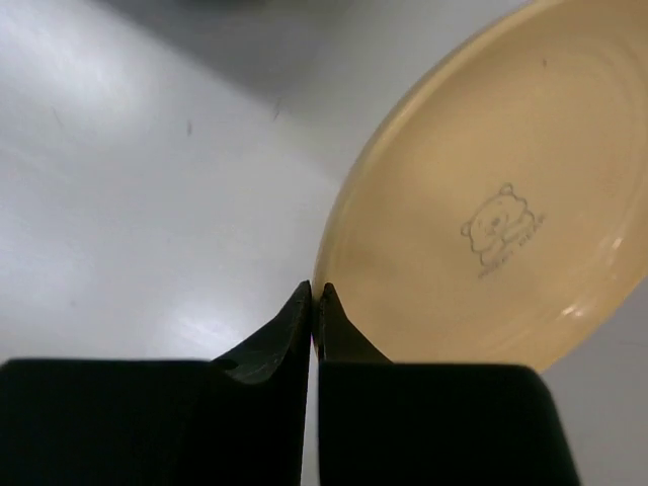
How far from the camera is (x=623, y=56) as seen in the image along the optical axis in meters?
0.155

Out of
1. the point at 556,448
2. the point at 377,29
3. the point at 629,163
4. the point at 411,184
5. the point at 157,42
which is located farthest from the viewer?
the point at 377,29

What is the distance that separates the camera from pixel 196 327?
13.74 inches

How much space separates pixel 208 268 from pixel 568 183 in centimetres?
27.3

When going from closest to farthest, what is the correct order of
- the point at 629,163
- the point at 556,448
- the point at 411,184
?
1. the point at 556,448
2. the point at 411,184
3. the point at 629,163

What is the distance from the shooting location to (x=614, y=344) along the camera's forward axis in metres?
0.271

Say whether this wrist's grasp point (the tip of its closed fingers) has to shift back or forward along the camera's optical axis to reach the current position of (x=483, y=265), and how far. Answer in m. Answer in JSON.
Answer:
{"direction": "forward", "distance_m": 0.036}

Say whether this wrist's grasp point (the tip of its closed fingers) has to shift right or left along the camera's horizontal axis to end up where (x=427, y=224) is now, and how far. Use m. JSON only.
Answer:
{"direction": "right", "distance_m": 0.045}

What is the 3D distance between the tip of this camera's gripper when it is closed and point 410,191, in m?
0.052

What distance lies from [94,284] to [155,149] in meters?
0.120

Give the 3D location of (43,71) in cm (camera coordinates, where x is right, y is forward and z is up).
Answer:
(-20.6, 27.9, 12.0)

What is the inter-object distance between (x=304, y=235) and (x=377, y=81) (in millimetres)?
149

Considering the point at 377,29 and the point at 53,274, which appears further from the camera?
the point at 377,29

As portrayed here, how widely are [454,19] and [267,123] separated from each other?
0.631ft

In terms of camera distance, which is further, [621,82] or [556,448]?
[621,82]

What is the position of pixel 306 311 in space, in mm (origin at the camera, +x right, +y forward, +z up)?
(-8, 113, -20)

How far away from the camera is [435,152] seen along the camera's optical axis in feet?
0.490

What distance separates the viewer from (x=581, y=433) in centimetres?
27.8

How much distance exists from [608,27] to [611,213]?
9.0 cm

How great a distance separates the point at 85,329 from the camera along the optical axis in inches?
12.78

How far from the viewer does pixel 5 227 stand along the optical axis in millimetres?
294

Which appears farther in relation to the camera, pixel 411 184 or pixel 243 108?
pixel 243 108

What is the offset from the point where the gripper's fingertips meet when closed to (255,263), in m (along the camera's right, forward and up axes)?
(-0.062, 0.202, -0.002)

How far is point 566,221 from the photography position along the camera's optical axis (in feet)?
0.620

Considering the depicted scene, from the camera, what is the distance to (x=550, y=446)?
0.099ft

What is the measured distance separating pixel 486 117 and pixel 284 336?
113mm

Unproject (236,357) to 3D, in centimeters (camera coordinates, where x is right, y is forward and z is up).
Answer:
(-1.9, 7.9, -2.4)
